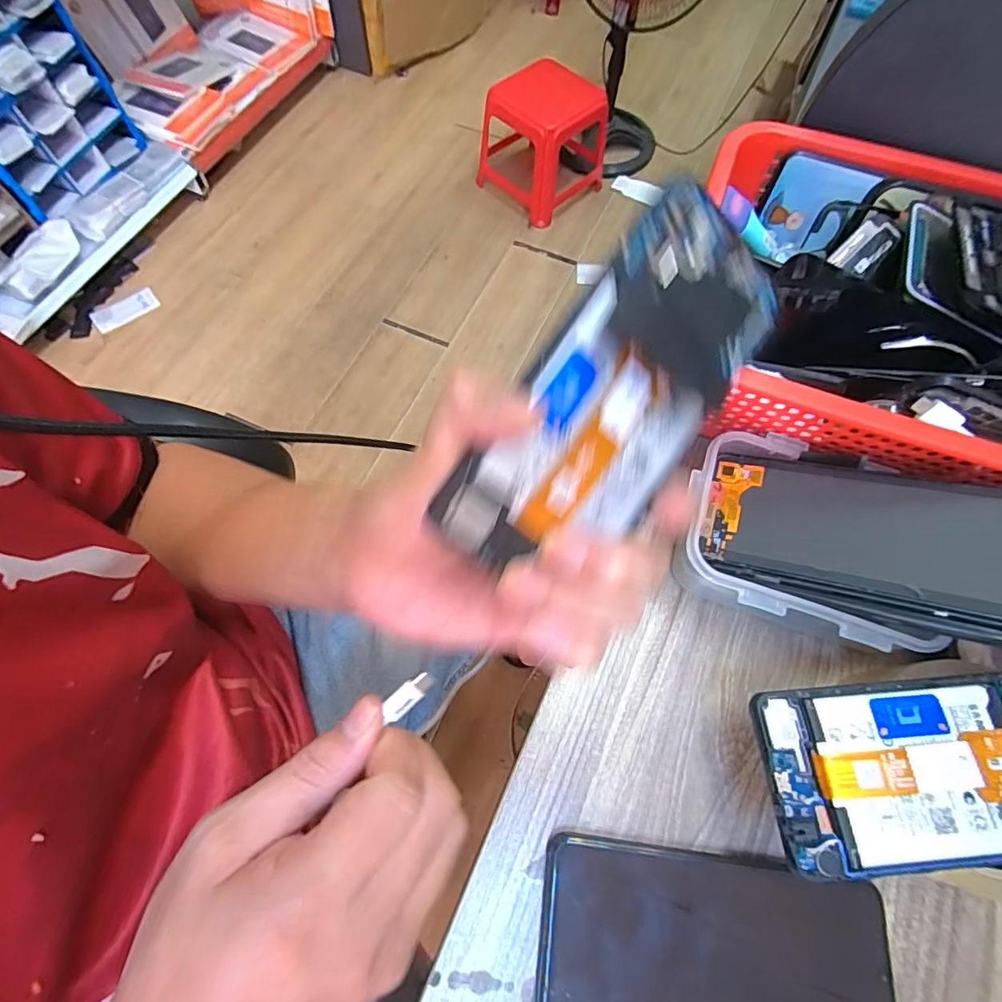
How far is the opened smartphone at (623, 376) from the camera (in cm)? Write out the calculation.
Edge pixels: (736, 230), (490, 567)
True size across the view ~ 15.9 cm
Apparent size = sqrt((736 - 490)**2 + (567 - 230)**2) = 417 px
Focal length ~ 530 px
Distance = focal length * true size / apparent size = 530 * 15.9 / 417 = 20.2 cm
